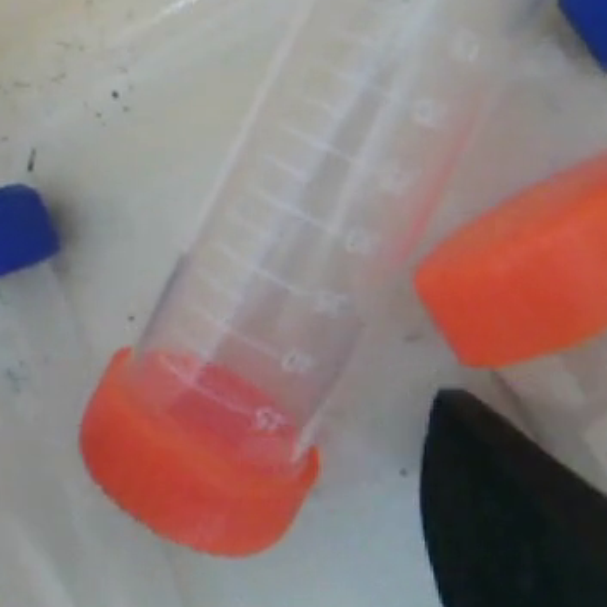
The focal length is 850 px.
sideways move to the orange screw cap at column 200, row 470 (centimeters): left by 0.2
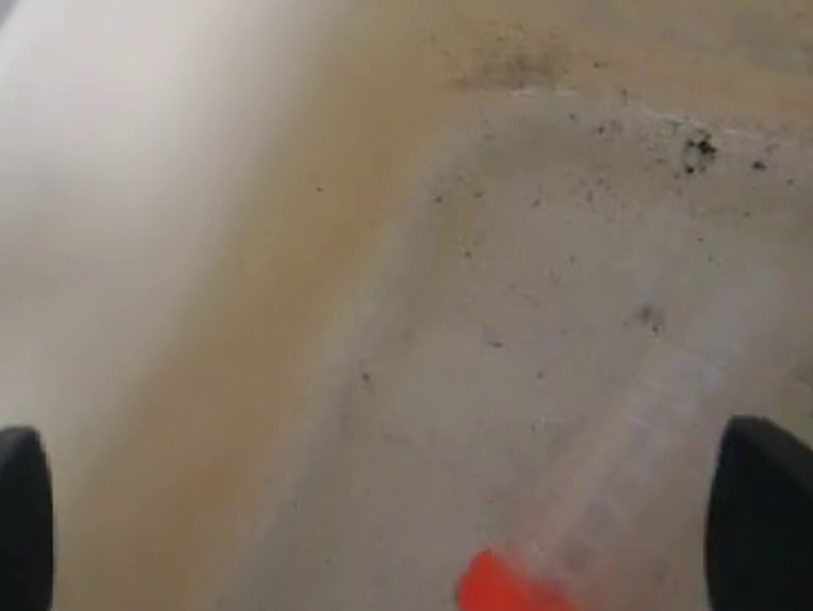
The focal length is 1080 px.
sideways move to the orange-capped tube at column 609, row 499 (centimeters): right by 5.6
